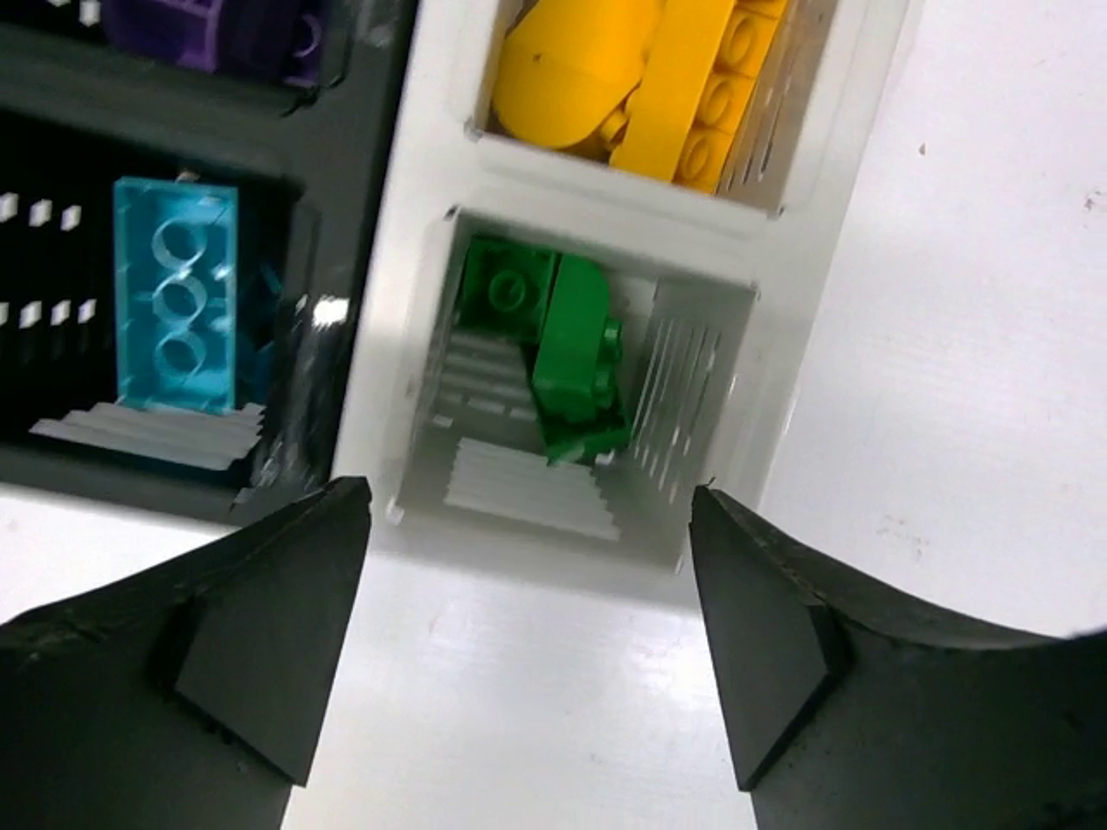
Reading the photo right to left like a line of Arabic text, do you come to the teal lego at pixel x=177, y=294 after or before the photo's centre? After
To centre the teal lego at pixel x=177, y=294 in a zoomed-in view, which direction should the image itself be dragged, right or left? Right
